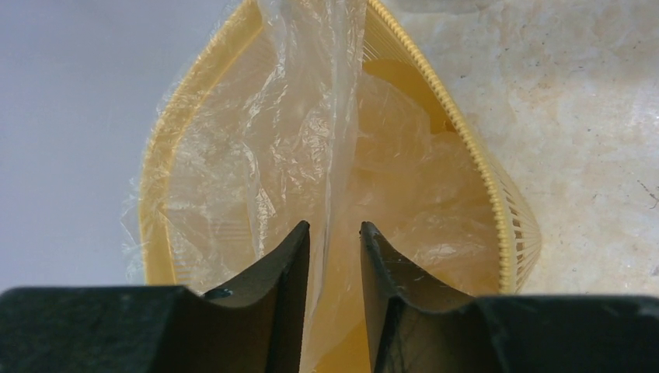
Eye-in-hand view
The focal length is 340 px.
Query: nearer the camera? the spot at (195, 24) or the spot at (616, 15)
Format: JSON
Result: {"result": "spot at (616, 15)"}
Query: The spot at (47, 107) from the spot at (271, 254), distance? (Unit: mm) A rough figure will do. Format: JSON
Result: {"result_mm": 554}
Query: Which one is more distant from the lens: the spot at (71, 285) or the spot at (602, 150)? Format: JSON
Result: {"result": "spot at (71, 285)"}
Query: Quick check: how far is the spot at (616, 15) from the spot at (602, 150)? (Unit: mm) A rough figure will do. Format: JSON
Result: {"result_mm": 138}
Query: The spot at (80, 193) and the spot at (271, 254): which one is nearer to the camera? Format: JSON
Result: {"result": "spot at (271, 254)"}
Query: What's the camera depth reading for the spot at (47, 107)? (Unit: mm) A rough figure will do. Format: JSON
Result: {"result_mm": 474}
